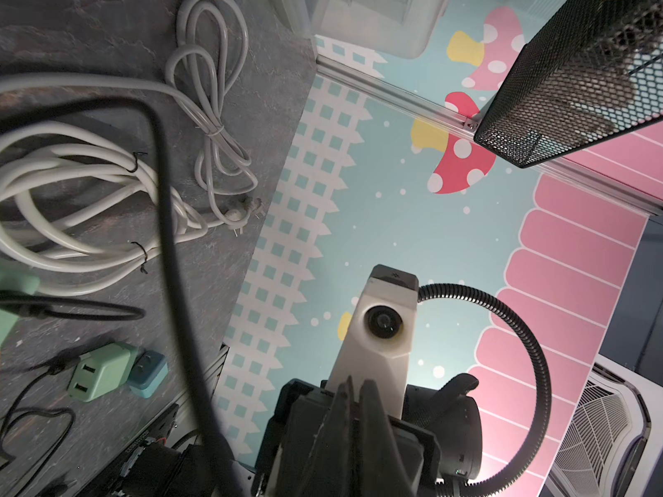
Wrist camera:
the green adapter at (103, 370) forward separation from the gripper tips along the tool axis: 0.130 meters.
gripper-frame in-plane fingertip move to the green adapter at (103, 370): 0.250 meters to the left / 0.144 meters down.
